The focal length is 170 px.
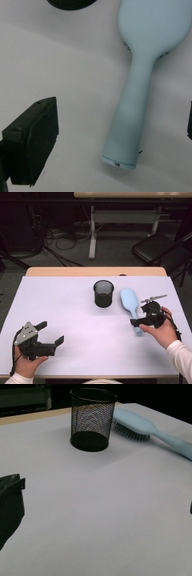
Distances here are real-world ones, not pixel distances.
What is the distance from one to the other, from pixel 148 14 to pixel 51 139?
13.4cm

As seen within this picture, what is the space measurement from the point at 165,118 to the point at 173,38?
2.90 inches

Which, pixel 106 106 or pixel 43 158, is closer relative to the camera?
pixel 43 158

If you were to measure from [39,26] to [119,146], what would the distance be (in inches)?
6.82

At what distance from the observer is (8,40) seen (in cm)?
21.9

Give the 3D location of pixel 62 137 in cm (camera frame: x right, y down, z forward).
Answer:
(-3.2, 4.1, 17.3)

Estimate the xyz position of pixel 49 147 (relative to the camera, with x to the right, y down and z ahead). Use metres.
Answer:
(-0.022, 0.025, 0.085)

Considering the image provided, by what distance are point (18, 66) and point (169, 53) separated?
0.169m

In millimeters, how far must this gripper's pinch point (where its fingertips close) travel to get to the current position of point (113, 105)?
63

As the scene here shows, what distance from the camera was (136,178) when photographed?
15.2 cm

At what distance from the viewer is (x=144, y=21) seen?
15.3 cm

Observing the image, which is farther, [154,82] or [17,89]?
[17,89]

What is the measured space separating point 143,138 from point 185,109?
0.050 meters

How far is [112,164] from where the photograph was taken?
0.433ft

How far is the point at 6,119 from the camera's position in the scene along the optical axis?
188 mm

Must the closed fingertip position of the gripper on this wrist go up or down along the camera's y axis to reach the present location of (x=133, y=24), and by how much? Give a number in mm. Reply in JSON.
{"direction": "up", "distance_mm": 72}

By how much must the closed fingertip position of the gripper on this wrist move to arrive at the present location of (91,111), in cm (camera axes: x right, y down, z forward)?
(-2.1, 0.9, 6.5)

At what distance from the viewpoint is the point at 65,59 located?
0.199 m

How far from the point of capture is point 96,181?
157 mm

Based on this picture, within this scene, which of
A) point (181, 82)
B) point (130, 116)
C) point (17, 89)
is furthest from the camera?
point (17, 89)

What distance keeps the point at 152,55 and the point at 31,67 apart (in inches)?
5.24

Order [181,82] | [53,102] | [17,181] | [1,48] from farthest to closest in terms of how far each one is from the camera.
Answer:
[1,48] → [181,82] → [53,102] → [17,181]

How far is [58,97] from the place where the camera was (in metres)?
0.187

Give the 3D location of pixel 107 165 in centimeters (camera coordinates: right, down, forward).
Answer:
(1.1, 6.3, 15.9)

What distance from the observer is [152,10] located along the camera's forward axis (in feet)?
0.500

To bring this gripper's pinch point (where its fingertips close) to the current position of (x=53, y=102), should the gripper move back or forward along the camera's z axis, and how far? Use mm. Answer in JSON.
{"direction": "back", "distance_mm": 19}

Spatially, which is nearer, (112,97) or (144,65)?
(144,65)
